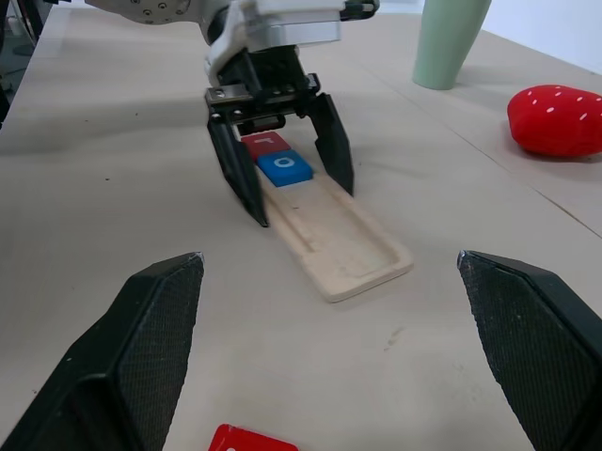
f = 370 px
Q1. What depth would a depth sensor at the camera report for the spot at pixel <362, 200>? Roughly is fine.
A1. 254 millimetres or so.

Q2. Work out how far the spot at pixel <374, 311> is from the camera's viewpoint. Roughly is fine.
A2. It's about 184 millimetres away.

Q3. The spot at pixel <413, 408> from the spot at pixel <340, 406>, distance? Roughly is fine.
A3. They're about 29 millimetres apart.

